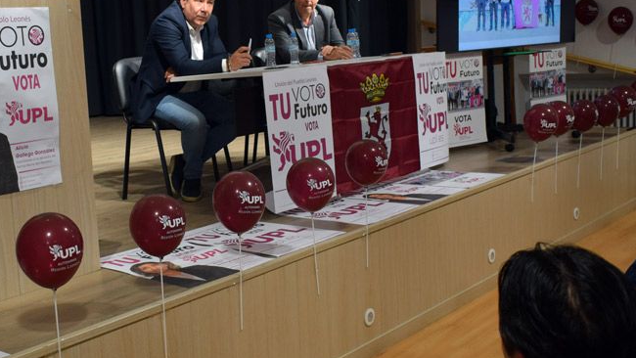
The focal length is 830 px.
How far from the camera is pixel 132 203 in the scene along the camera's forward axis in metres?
4.17

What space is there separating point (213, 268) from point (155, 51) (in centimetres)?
189

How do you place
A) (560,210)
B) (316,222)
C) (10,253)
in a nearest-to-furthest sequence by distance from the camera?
(10,253) < (316,222) < (560,210)

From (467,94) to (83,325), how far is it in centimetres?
316

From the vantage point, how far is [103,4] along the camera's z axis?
376 inches

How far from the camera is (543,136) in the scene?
4332mm

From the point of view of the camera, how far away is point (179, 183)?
4.38 m

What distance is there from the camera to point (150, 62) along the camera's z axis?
4245 millimetres

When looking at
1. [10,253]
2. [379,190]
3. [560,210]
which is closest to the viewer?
[10,253]

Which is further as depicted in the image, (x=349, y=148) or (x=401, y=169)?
(x=401, y=169)

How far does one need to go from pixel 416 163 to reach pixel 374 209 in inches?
32.4

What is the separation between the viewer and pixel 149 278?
8.62 feet

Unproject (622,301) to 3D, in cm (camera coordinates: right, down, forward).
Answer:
(40, 16, 113)

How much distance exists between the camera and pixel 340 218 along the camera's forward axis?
3313 millimetres

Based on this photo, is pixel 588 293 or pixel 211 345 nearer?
pixel 588 293

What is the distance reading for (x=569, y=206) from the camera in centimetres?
481

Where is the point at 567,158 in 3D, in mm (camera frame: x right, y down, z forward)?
(1386, -113, 4776)

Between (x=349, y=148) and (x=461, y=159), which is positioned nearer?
(x=349, y=148)

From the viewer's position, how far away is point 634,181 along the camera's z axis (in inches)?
225

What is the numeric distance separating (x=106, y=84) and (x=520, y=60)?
4725 mm

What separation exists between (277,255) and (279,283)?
10cm

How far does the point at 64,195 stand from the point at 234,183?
538 mm

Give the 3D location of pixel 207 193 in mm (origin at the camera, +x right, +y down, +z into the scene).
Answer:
(-578, 74, 4325)
